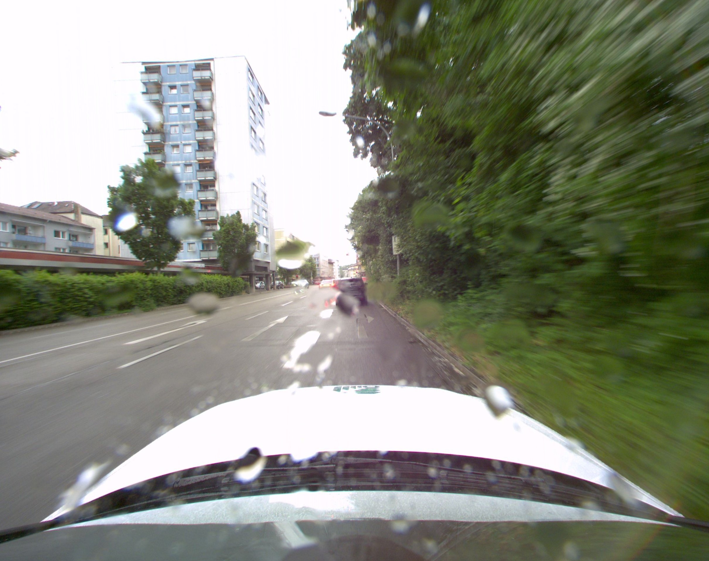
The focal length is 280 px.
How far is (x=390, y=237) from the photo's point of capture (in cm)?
1335

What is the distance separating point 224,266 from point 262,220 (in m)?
11.3

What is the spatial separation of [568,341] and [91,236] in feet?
227

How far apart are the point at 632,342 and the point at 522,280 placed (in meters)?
1.72

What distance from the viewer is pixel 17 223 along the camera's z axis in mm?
40695

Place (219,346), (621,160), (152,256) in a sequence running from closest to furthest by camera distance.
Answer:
(621,160) → (219,346) → (152,256)

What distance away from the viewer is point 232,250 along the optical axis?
3487 cm

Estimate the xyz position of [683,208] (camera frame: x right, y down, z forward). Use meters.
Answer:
(2.34, -0.50, 2.03)

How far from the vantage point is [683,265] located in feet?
7.09

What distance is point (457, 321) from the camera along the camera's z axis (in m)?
5.78

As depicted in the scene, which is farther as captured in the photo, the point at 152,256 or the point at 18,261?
the point at 152,256

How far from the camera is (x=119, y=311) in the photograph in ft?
55.6

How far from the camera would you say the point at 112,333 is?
8903mm

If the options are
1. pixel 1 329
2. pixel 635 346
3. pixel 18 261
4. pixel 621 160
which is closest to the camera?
pixel 621 160

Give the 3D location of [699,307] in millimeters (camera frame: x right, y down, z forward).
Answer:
(2317, 177, 1931)

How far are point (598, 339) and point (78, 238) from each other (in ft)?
229

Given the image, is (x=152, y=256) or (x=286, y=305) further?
(x=152, y=256)

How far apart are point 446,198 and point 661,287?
160 inches

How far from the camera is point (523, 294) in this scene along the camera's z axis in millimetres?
4126

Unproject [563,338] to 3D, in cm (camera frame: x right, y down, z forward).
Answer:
(226, 62, 310)

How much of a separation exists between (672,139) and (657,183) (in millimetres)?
389

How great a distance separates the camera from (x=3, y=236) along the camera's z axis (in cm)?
3832

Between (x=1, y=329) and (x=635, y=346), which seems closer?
(x=635, y=346)
